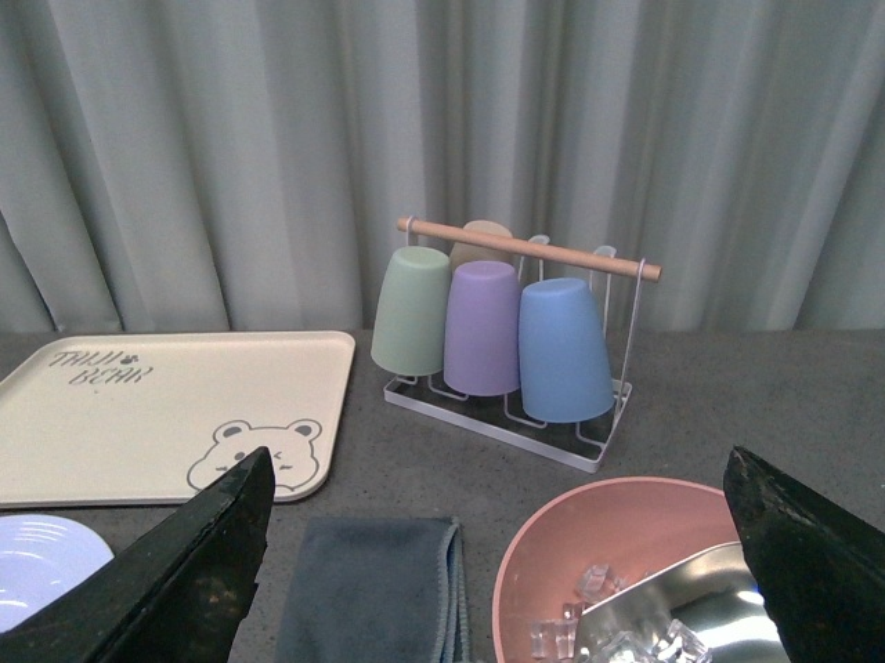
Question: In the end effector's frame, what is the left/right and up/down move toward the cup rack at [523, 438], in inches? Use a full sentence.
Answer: The gripper should go 2.6 inches to the right and 10.5 inches down.

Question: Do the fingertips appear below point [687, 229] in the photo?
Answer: Yes.

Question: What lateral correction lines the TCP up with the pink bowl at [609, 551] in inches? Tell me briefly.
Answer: From here, 3.8 inches to the right.

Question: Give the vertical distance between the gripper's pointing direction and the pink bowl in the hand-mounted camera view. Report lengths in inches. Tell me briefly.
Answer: Go 8.8 inches down.

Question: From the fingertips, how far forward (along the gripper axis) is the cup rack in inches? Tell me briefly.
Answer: 12.6 inches forward.

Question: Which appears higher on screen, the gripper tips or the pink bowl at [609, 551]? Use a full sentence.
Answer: In the camera image, the gripper tips appear higher than the pink bowl at [609, 551].

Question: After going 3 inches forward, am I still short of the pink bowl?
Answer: yes

